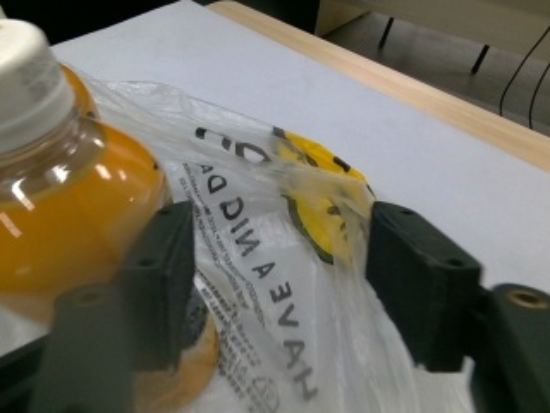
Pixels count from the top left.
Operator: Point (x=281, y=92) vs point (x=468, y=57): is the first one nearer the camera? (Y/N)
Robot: Y
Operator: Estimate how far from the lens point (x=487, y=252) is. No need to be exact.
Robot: The depth is 23 cm.
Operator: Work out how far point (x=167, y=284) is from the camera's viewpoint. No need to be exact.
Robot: Looks like 7 cm.
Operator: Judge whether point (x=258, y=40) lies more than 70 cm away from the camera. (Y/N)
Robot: N
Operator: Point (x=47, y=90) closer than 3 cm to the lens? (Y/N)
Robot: N
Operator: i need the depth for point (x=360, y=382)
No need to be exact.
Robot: That's 18 cm.
